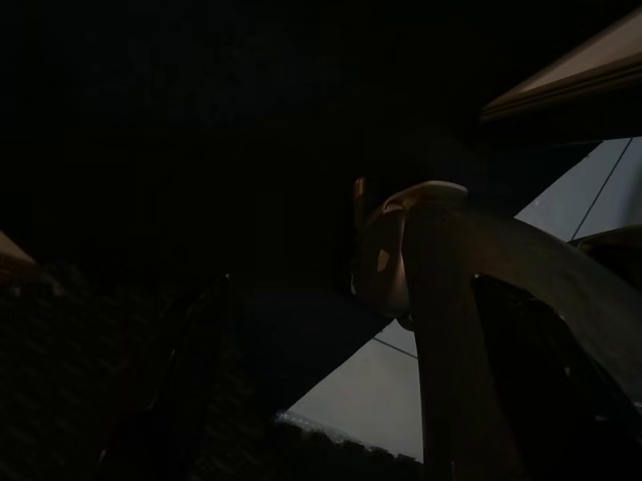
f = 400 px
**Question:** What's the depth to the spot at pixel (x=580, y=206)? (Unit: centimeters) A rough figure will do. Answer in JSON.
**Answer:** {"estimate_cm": 68}

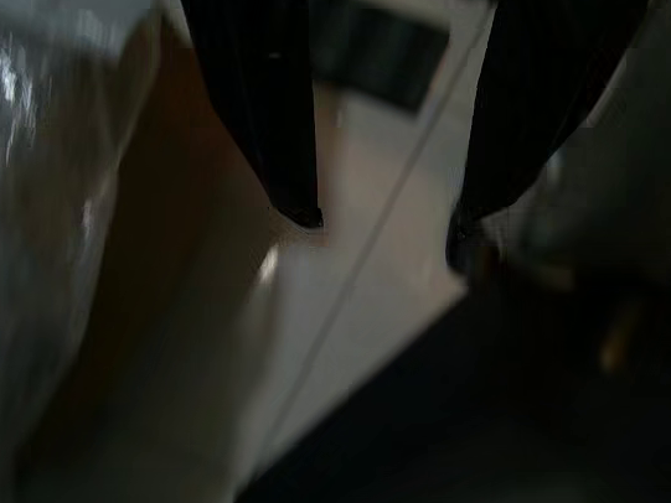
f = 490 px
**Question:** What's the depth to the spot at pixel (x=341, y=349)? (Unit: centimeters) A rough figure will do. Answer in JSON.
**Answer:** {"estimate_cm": 67}

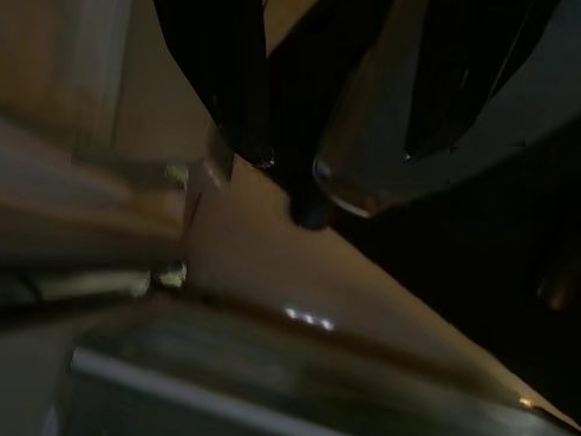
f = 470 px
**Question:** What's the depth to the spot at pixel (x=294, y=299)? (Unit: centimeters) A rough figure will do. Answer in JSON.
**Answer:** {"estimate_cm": 67}

